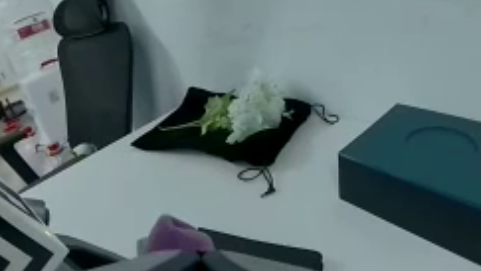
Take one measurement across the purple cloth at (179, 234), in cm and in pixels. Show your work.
Physical size ≈ 4.8 cm
Endpoints: (149, 234), (204, 234)
Size in pixels = 204 - 149 = 55 px
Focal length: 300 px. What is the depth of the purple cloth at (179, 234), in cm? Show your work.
Depth = focal length × physical size / size in pixels = 300 × 4.8 / 55 = 26.2 cm
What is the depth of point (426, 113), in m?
0.35
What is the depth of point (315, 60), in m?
0.52
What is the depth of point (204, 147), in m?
0.53
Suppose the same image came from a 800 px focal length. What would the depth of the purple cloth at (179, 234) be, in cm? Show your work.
Depth = focal length × physical size / size in pixels = 800 × 4.8 / 55 = 69.8 cm
